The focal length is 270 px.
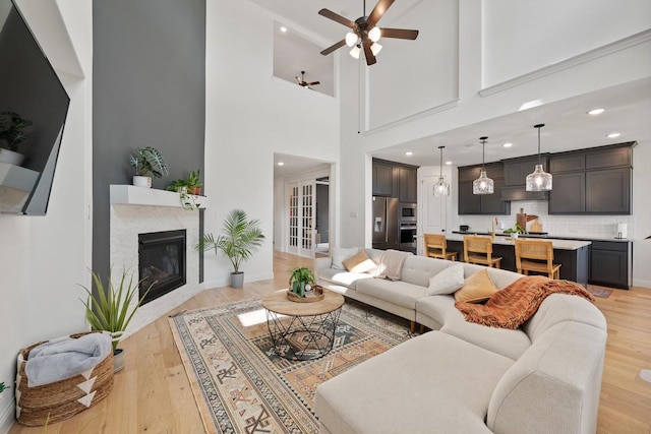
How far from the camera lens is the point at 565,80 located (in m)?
2.89

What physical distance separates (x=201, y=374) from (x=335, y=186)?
464 centimetres

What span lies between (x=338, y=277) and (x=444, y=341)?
2034mm

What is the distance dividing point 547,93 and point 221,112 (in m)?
4.63

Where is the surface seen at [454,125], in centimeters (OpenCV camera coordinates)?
(187, -133, 389)

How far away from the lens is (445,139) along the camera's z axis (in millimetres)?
4387

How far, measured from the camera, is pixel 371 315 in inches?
132

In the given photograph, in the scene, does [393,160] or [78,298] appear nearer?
[78,298]

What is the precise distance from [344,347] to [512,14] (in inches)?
174

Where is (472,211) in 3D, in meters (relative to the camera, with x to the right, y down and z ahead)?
(3.73, -0.13, 6.77)

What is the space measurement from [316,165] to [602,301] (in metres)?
5.80

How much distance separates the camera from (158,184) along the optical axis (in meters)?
3.42

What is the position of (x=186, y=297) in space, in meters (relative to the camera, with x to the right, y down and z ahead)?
(-2.05, 1.19, 3.94)

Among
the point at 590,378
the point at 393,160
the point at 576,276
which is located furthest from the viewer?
the point at 393,160

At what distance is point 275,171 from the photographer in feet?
27.1

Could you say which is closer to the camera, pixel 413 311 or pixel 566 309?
pixel 566 309

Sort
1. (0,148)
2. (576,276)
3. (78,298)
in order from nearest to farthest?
1. (0,148)
2. (78,298)
3. (576,276)

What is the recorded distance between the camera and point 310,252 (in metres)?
7.62

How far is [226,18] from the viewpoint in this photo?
4.70 m

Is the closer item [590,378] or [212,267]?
[590,378]

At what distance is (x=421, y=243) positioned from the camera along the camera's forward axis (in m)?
7.18

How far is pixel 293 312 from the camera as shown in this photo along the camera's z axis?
226cm

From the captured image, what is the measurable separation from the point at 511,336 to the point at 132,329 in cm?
354
